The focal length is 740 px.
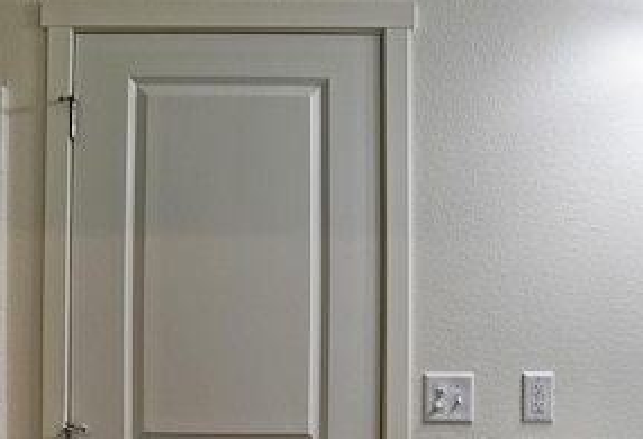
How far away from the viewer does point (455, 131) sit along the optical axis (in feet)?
5.88

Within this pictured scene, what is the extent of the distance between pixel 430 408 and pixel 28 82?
1189mm

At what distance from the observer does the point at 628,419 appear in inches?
69.8

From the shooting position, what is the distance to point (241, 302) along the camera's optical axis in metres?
1.67

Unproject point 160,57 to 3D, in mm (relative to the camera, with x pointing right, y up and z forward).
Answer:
(-374, 369, 1717)

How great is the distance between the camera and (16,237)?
1621 millimetres

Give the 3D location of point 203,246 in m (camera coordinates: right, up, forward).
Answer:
(-0.27, -0.06, 1.68)

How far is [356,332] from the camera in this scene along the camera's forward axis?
1702 mm

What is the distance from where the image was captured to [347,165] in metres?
1.75

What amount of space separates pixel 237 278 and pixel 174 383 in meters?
0.28

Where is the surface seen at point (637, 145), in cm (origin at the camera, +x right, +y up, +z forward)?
(71, 16, 185)

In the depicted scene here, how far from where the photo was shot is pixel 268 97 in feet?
5.71

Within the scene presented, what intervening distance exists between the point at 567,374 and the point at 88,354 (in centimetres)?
110

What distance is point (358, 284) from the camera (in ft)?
5.63

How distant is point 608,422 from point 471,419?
0.31 meters

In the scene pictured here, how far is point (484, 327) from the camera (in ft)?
5.75

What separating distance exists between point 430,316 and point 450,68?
0.57m

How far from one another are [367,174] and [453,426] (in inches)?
24.0
